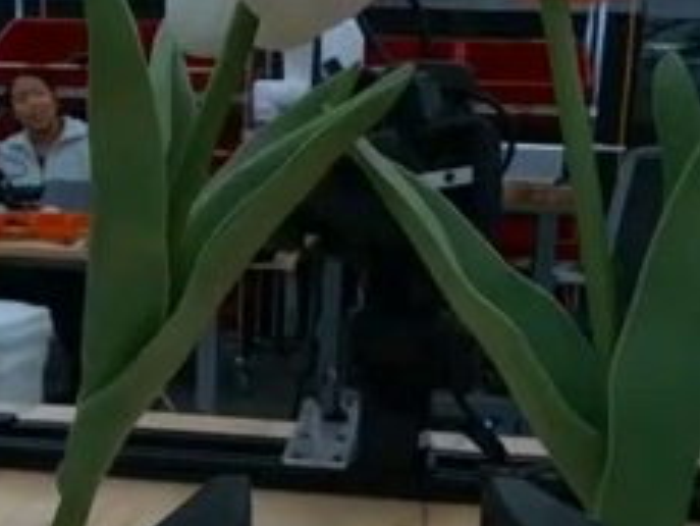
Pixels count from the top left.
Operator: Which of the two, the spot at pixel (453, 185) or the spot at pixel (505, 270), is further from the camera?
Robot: spot at pixel (453, 185)
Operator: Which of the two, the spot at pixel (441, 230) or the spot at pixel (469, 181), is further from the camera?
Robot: spot at pixel (469, 181)
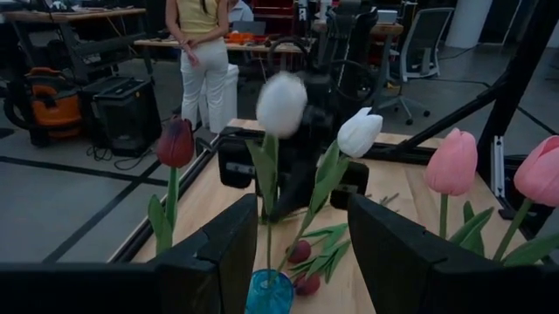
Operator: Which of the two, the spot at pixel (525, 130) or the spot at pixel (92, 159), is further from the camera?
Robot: spot at pixel (525, 130)
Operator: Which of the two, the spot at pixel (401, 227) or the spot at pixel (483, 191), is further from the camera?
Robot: spot at pixel (483, 191)
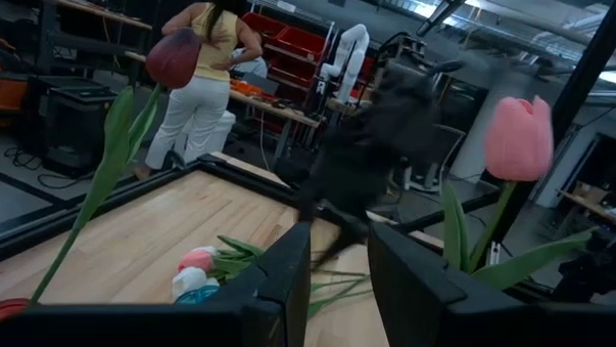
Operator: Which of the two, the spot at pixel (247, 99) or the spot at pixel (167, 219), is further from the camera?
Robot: spot at pixel (247, 99)
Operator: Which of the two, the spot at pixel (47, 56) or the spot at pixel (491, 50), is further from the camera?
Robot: spot at pixel (491, 50)
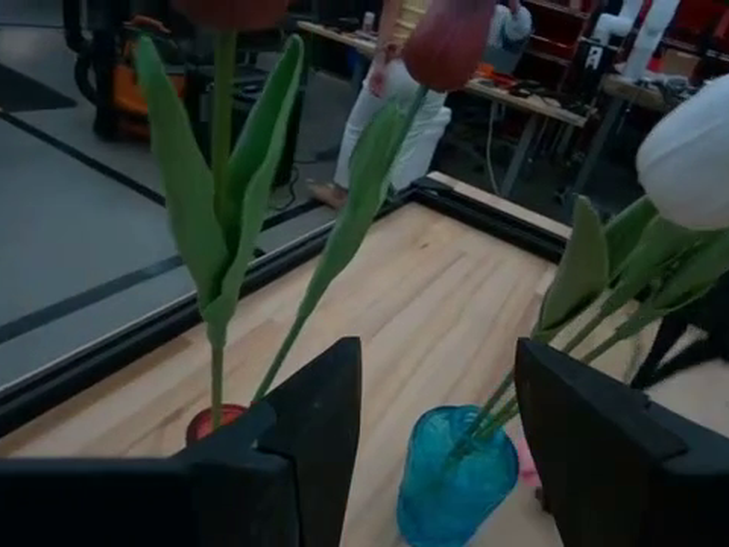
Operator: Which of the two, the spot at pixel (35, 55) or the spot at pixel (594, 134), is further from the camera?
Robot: spot at pixel (35, 55)
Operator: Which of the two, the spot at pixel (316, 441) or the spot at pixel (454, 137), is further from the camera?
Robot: spot at pixel (454, 137)
